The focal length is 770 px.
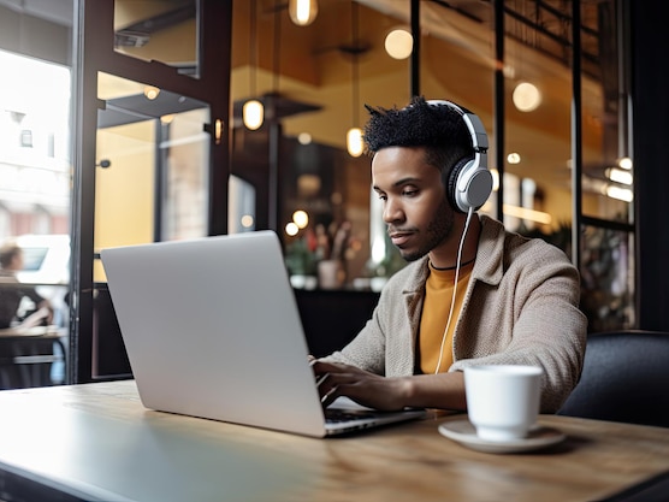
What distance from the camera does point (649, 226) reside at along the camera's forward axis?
433 centimetres

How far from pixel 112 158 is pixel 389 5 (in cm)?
323

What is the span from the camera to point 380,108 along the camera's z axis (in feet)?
5.37

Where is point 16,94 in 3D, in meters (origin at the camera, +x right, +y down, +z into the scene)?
(-1.12, -0.55, 2.71)

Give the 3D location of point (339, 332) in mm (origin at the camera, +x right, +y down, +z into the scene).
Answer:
(39, 586, 5500)

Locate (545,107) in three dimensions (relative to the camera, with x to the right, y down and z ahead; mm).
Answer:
(1352, -917, 4920)

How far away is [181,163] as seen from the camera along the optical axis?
3.25 m

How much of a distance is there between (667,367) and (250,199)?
719 cm

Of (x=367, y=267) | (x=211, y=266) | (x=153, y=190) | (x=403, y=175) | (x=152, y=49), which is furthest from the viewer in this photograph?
(x=367, y=267)

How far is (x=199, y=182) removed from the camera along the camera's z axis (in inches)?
117

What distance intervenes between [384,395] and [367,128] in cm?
68

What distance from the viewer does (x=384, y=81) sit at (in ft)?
24.9

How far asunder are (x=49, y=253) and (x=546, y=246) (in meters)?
2.76

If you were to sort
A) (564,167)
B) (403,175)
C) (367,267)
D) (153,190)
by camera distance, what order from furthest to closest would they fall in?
(367,267) > (564,167) > (153,190) > (403,175)

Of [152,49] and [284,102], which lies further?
[284,102]

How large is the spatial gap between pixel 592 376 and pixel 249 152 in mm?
6962

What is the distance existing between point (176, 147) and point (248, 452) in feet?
7.39

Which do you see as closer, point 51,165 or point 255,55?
point 51,165

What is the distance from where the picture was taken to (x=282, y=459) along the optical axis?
0.86m

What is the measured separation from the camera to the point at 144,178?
3376mm

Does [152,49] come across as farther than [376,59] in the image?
No

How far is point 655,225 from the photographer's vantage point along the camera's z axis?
170 inches

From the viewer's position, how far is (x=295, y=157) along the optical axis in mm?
9499
